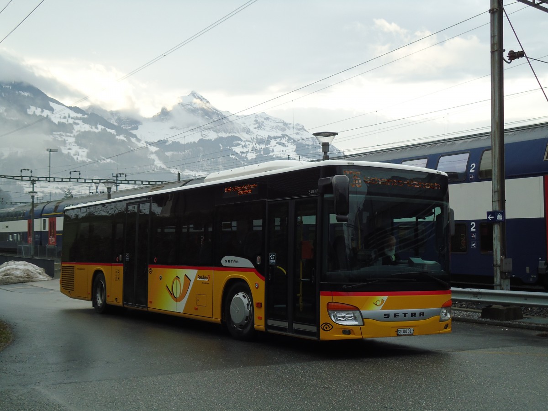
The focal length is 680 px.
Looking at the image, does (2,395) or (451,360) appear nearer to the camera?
(2,395)

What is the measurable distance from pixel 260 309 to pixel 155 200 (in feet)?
16.0

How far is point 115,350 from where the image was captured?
10.5m

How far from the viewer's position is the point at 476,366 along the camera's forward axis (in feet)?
28.1

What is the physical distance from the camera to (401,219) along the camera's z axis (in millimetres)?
9852

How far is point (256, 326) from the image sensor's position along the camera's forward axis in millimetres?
10898

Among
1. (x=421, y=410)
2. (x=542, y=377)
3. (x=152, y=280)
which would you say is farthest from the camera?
(x=152, y=280)

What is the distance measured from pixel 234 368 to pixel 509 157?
12.1 metres

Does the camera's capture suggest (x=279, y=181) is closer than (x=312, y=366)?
No

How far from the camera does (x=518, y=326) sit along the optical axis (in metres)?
13.2

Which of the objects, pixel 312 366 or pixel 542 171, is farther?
pixel 542 171

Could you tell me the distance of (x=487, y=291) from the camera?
1423 centimetres

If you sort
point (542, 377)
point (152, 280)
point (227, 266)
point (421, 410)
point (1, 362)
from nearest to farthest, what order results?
point (421, 410) → point (542, 377) → point (1, 362) → point (227, 266) → point (152, 280)

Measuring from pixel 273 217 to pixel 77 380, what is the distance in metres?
4.10

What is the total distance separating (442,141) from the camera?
67.9 ft

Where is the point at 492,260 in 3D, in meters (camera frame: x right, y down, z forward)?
(5.95, 1.49, 18.48)

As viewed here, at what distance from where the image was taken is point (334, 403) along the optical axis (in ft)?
21.6

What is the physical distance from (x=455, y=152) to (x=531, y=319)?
694cm

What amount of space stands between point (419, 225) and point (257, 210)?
274cm

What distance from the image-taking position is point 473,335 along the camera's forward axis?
474 inches

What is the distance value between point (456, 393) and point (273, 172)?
5078 millimetres

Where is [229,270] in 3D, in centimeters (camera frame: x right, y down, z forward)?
(-77, 113, 1178)

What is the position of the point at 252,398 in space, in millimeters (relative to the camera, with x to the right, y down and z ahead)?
(-213, 1943, 6801)
